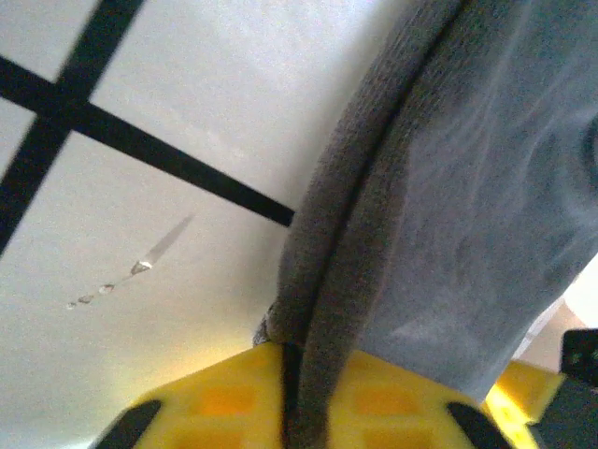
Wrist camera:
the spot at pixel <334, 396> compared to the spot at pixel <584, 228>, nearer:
The spot at pixel <334, 396>.
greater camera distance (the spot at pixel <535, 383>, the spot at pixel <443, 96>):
The spot at pixel <535, 383>.
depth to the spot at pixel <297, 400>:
7.7 centimetres.
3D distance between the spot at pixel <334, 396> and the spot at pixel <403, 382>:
1.4 centimetres.
